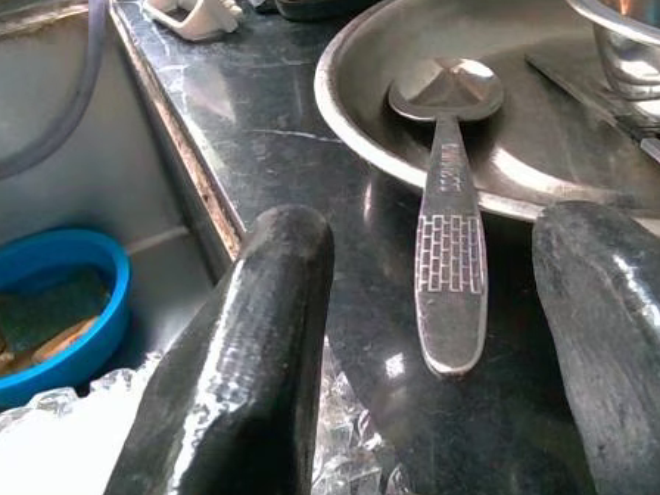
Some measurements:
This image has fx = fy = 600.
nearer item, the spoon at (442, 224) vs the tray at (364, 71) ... The spoon.
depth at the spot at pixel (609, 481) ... 7 cm.
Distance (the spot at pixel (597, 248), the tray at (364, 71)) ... 14 cm.
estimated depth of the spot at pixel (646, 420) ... 6 cm.
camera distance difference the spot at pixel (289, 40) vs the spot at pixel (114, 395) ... 18 cm.
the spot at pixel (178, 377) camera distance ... 6 cm.
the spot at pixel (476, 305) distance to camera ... 10 cm.
